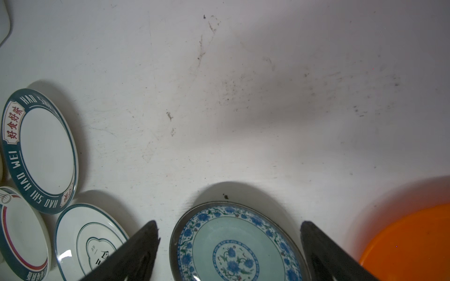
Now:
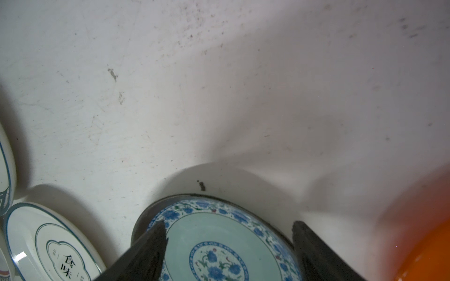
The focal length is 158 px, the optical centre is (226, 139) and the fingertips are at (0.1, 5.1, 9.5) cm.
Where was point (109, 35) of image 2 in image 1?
[171, 91]
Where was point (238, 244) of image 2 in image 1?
[253, 243]
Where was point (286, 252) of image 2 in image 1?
[289, 249]
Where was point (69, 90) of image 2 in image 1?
[133, 122]
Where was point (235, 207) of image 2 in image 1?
[254, 213]
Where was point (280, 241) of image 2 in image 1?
[285, 240]
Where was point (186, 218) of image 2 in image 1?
[214, 220]
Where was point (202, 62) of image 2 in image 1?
[233, 115]
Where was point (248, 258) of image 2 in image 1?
[259, 254]
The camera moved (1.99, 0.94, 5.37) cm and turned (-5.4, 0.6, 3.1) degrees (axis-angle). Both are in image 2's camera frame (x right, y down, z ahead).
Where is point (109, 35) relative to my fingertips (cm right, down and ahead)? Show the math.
Same point in image 1: (171, 91)
Lens distortion: small
Corrected for the turn = (171, 91) rotated by (5.4, -0.6, -3.1) degrees = (164, 77)
Parallax in x = 164 - 109 = 55 px
Pixels from centre = 164 - 226 = -62 px
Depth = (focal length · move right - pixels from centre · move ahead) / parallax = (158 · 1.99 - (-62) · 5.37) / 55 = (314.42 - (-332.94)) / 55 = 647.36 / 55 = 11.8 cm
Right of the camera ≈ -8.7 cm
Down from the camera ≈ -7.3 cm
Offset = (right, down, depth) - fingertips = (-8.7, -7.3, 11.8) - (0.1, 5.1, 9.5) = (-8.8, -12.4, 2.3) cm
Is that point where the fingertips would close? no
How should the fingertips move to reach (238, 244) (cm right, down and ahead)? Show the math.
Same point in image 1: (253, 243)
Lens distortion: small
Corrected for the turn = (253, 243) rotated by (5.4, -0.6, -3.1) degrees = (255, 221)
Parallax in y = 221 - 244 = -23 px
Pixels from centre = 221 - 139 = 82 px
Depth = (focal length · move down - pixels from centre · move ahead) / parallax = (158 · 0.94 - 82 · 5.37) / (-23) = (148.52 - 440.34) / (-23) = -291.82 / (-23) = 12.7 cm
Right of the camera ≈ 1.0 cm
Down from the camera ≈ 7.9 cm
Offset = (right, down, depth) - fingertips = (1.0, 7.9, 12.7) - (0.1, 5.1, 9.5) = (0.9, 2.8, 3.2) cm
Is that point where the fingertips would close? no
